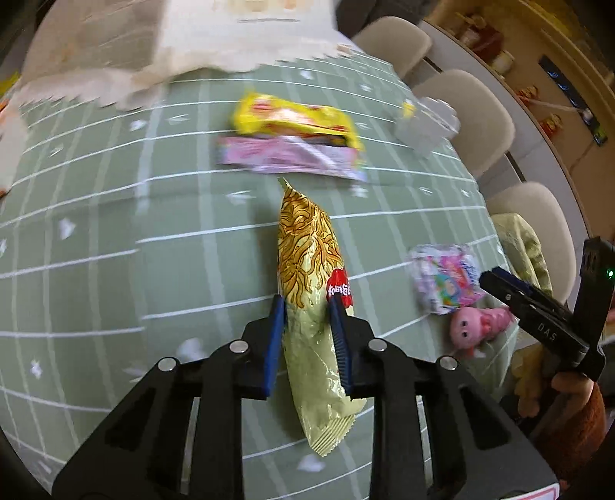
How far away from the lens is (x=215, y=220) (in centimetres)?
14.7

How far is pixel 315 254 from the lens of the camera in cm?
12.2

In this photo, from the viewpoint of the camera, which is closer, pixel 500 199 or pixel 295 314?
pixel 295 314

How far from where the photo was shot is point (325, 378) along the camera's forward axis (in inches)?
4.01

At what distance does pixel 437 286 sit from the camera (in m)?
0.18

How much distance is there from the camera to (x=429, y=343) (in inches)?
6.61

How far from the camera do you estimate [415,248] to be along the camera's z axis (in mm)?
199

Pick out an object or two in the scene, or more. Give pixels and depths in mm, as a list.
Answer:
- long pale-green foil noodle-snack wrapper (308, 269): 118 mm
- green grid-patterned tabletop (115, 230): 119 mm

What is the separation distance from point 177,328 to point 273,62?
1.049 ft

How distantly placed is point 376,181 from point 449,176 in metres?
0.15

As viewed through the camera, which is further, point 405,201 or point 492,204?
point 492,204

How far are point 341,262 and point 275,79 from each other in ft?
0.78

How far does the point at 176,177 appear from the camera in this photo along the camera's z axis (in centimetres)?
14.7

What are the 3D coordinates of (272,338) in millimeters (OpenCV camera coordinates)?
(-12, 34, 82)

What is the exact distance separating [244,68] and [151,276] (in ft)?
0.81

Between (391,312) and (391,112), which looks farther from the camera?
(391,112)

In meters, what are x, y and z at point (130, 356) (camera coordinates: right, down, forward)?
(-0.103, 0.065, 0.098)

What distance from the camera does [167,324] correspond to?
0.376ft
